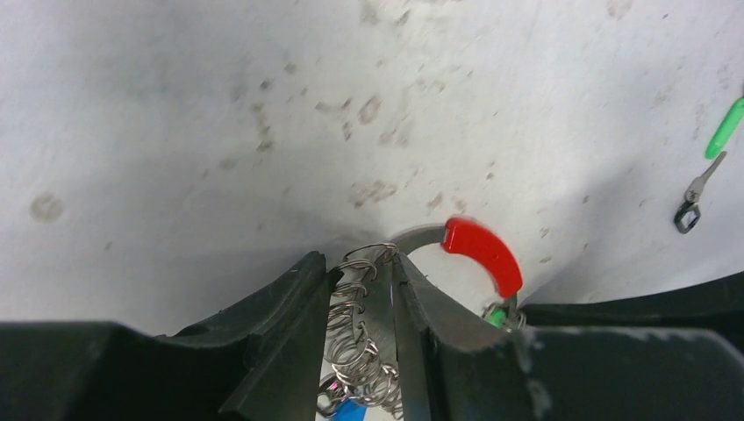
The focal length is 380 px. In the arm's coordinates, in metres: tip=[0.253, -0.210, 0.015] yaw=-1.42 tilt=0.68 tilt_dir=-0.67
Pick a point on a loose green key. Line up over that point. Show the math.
Loose green key: at (725, 127)
Where the gripper would land: (346, 248)
Offset right in the picture ≈ 0.326 m
Offset up in the picture ≈ 0.016 m
Picture right, in the arm's axes = (cos(yaw), sin(yaw)) = (cos(-1.42), sin(-1.42)) = (0.150, -0.989)
Picture up, in the arm's axes = (-sin(yaw), cos(yaw)) = (0.989, 0.150)
Move = offset right · picture right + offset up · picture up = 0.326 · (0.150, -0.989) + 0.016 · (0.989, 0.150) = (0.065, -0.320) m
Target = tip + move = (0.253, -0.210) + (0.065, -0.320) = (0.318, -0.530) m
Distance to move = √(0.065² + (-0.320)²) = 0.327 m
Already lined up (within 0.02 m)? 0.327 ≥ 0.02, so no
